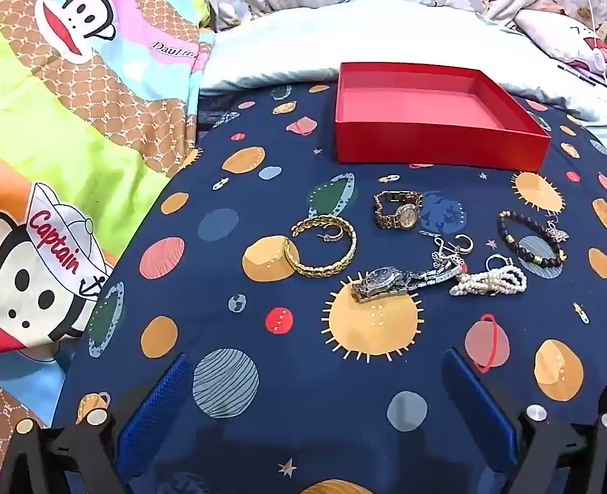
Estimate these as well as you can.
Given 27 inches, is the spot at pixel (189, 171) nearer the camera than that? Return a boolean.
True
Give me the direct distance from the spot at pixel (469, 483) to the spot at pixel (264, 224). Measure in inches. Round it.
10
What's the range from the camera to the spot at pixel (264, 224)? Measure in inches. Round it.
11
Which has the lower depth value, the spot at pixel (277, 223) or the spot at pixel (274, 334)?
spot at pixel (274, 334)
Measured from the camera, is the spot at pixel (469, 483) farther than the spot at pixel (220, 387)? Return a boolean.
False
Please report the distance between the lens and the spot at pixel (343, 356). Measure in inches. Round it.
7
